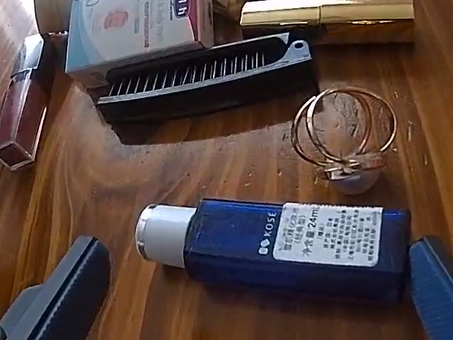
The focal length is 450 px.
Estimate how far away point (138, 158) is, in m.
0.194
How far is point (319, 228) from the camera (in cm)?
12.7
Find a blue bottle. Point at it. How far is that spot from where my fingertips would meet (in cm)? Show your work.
Where the fingertips would meet: at (259, 247), depth: about 12.9 cm
Blue bottle: at (332, 250), depth: about 12.1 cm
Forward = object depth - fingertip depth = 12.1 - 12.9 = -0.8 cm
Right of the fingertips: about 2.0 cm
Down from the fingertips: about -0.1 cm
Straight-line distance = sqrt(forward^2 + right^2 + down^2) = sqrt((-0.8)^2 + 2.0^2 + (-0.1)^2) = 2.2 cm
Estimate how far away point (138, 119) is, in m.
0.203
